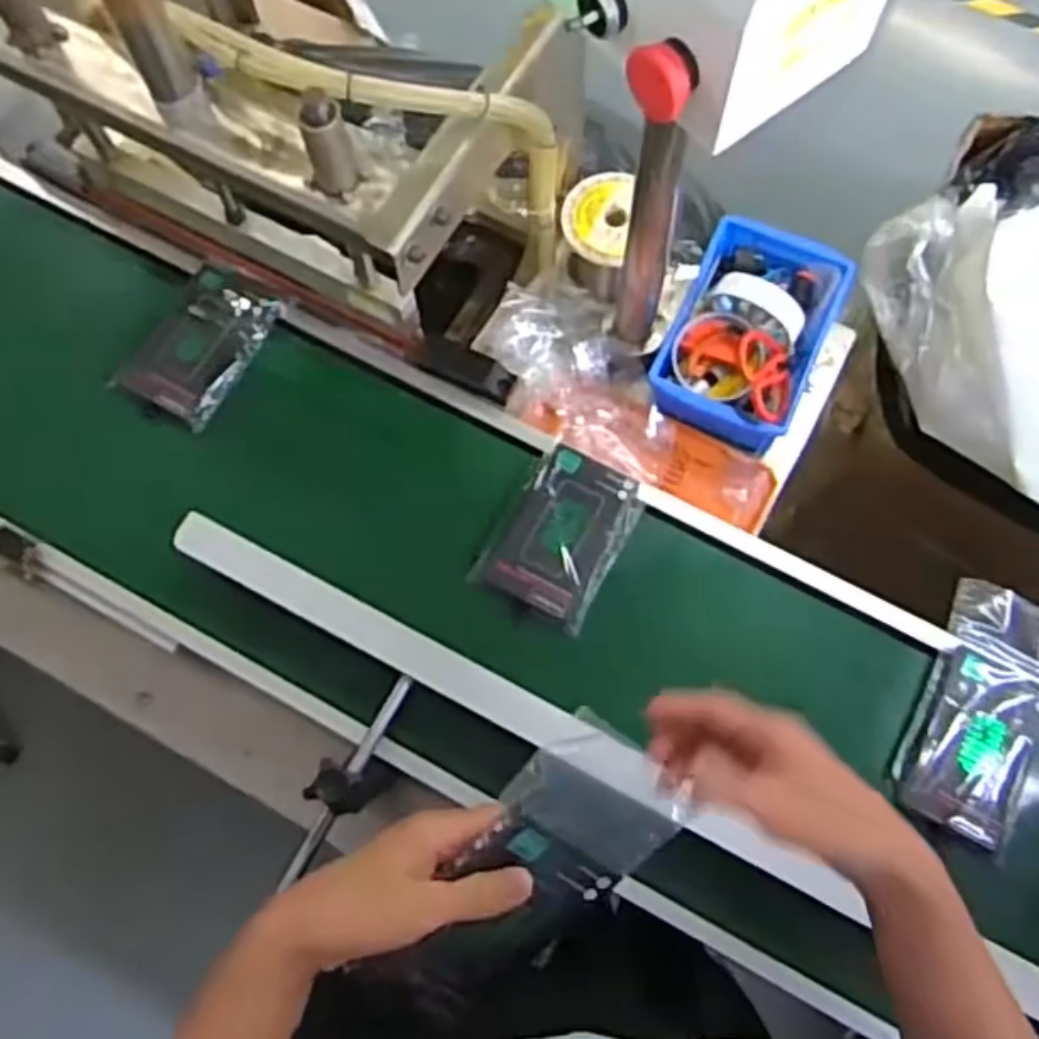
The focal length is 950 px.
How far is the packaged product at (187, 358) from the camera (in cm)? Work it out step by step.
Edges: (249, 279), (153, 410)
True size: about 14.1 cm
Size in pixels = sqrt((249 - 153)^2 + (410 - 279)^2) = 162 px
Distance = focal length * true size / size in pixels = 950 * 14.1 / 162 = 82.7 cm
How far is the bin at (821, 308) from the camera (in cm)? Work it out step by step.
Edges: (799, 235), (705, 434)
True size: about 20.7 cm
Size in pixels = sqrt((799 - 705)^2 + (434 - 235)^2) = 220 px
Distance = focal length * true size / size in pixels = 950 * 20.7 / 220 = 89.4 cm
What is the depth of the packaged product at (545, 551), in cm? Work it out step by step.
Edges: (600, 462), (522, 605)
True size: about 13.4 cm
Size in pixels = sqrt((600 - 522)^2 + (605 - 462)^2) = 163 px
Distance = focal length * true size / size in pixels = 950 * 13.4 / 163 = 78.1 cm
